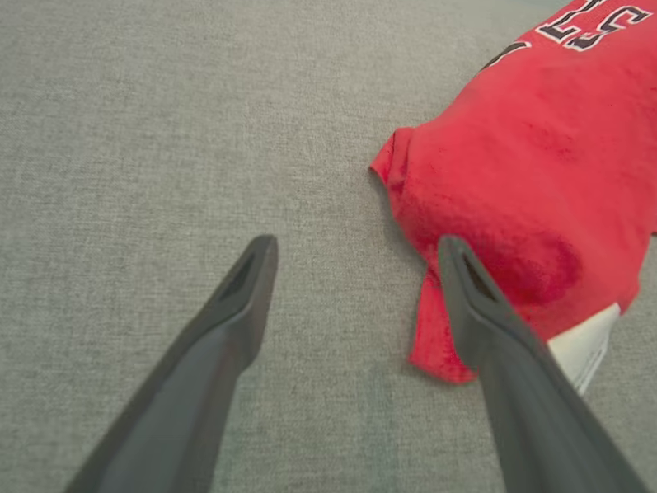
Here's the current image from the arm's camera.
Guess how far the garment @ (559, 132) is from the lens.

approx. 17.1 centimeters

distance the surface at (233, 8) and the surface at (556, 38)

approx. 20.5 centimeters

